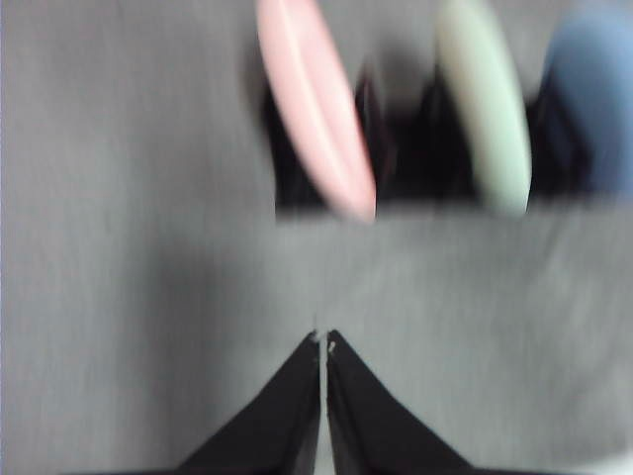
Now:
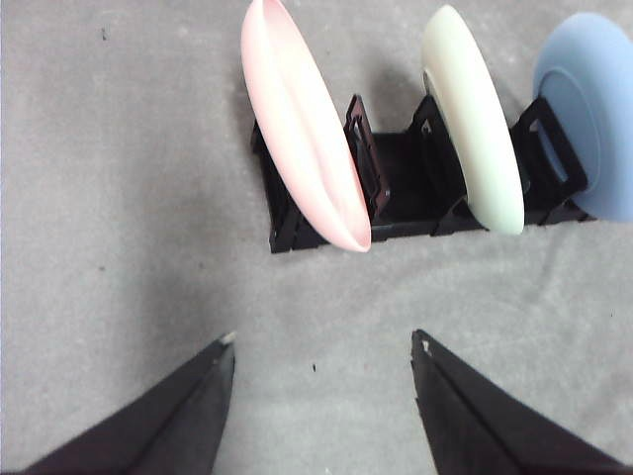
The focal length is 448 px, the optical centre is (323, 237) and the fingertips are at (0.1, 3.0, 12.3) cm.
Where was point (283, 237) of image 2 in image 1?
[288, 200]
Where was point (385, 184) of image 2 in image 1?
[392, 152]
